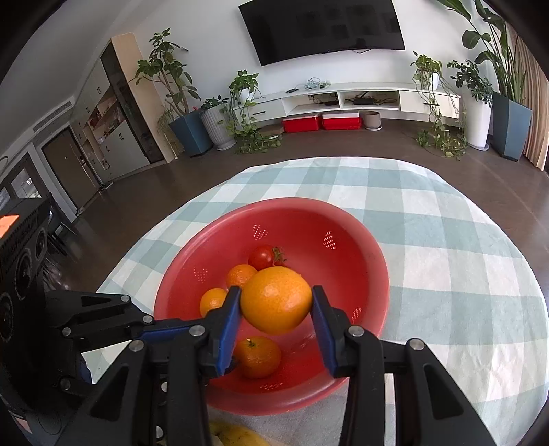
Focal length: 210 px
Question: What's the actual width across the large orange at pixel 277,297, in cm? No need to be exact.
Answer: 4

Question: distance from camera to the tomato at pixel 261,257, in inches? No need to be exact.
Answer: 8

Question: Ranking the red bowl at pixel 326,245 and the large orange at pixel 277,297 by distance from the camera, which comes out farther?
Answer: red bowl

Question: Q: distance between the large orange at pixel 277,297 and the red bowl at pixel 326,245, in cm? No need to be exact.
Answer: 11

